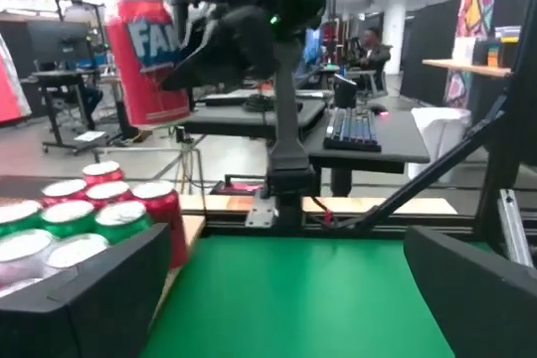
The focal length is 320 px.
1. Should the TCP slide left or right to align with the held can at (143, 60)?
left
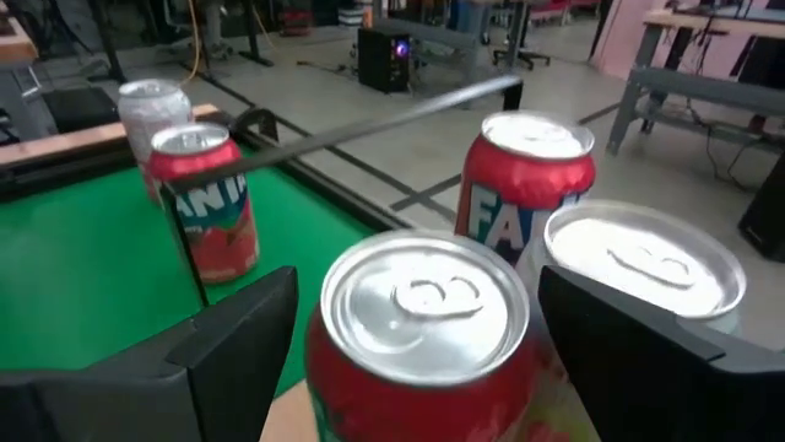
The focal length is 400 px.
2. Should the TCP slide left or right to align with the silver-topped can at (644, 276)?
right
